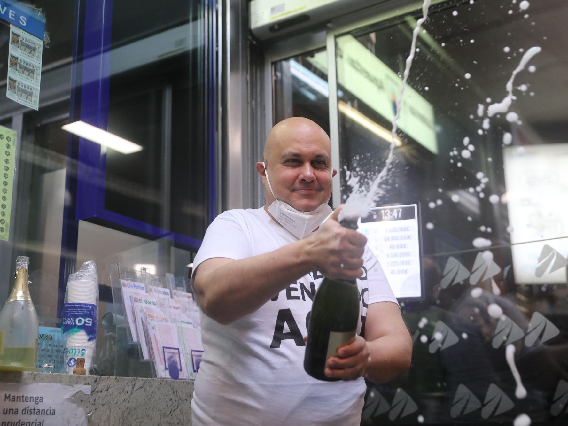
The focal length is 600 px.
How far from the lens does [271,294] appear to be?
1.05m

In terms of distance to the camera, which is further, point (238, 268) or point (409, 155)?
point (409, 155)

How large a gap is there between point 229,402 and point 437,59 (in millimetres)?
1873

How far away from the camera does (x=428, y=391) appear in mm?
2373

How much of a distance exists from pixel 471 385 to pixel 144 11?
2.05 metres

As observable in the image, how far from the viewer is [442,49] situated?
2549mm

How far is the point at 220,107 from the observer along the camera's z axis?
9.46ft

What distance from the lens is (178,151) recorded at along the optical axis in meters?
2.75

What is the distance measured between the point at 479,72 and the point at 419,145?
38 centimetres

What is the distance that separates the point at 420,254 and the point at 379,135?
58 centimetres

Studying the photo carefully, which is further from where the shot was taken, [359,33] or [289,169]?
[359,33]

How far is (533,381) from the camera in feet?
7.09

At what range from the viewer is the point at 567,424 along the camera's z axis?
2.08 metres

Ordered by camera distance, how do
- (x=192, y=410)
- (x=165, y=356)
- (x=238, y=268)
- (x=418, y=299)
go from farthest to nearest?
(x=418, y=299), (x=165, y=356), (x=192, y=410), (x=238, y=268)

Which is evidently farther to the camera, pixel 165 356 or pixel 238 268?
pixel 165 356

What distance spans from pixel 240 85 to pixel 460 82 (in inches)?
40.9

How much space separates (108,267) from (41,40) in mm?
776

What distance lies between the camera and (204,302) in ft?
3.69

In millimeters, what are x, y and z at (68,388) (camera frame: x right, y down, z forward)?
(-545, 445, 1522)

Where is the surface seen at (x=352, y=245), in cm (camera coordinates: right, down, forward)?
(11, 5, 92)

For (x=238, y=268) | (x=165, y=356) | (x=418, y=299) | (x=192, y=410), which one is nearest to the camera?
(x=238, y=268)

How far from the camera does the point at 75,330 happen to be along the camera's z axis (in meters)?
1.70

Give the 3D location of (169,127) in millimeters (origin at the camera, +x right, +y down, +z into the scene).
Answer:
(-521, -388, 2734)
